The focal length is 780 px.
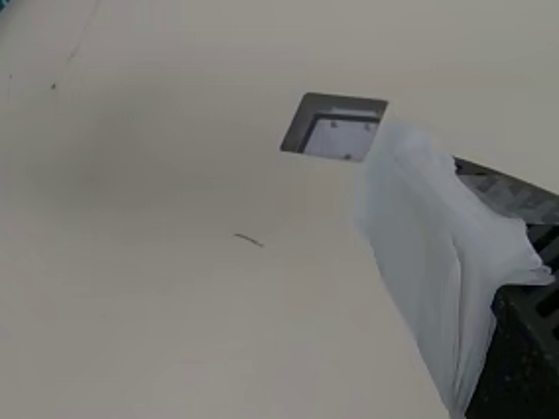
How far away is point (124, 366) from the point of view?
0.48 m

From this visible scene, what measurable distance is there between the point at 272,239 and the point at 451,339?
402mm

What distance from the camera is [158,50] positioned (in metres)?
0.62

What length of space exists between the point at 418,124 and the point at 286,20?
0.498ft

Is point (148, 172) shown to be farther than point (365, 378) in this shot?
Yes

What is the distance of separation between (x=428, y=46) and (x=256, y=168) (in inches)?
5.65

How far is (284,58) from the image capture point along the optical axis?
22.69 inches

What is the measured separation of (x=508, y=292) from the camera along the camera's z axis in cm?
8.7

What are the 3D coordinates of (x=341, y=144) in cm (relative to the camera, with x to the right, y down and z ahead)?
(4.0, -4.3, 52.0)

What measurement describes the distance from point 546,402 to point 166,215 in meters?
0.47

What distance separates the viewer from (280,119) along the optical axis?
1.794ft

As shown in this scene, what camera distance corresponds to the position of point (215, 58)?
0.60 m

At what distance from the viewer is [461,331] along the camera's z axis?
0.09 metres

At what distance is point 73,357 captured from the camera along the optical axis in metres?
0.49

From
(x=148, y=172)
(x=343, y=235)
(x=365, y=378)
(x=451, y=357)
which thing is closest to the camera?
(x=451, y=357)

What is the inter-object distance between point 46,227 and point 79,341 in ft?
0.34

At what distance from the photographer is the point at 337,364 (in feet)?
1.45

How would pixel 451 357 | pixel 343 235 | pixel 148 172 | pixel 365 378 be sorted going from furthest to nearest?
pixel 148 172 > pixel 343 235 > pixel 365 378 > pixel 451 357

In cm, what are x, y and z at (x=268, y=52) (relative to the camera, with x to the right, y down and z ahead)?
(-0.9, -11.9, 58.4)

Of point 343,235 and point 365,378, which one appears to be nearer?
point 365,378

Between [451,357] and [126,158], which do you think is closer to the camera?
[451,357]

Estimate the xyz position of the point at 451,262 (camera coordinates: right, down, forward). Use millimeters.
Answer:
(20, 6, 93)

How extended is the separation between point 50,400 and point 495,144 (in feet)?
1.04
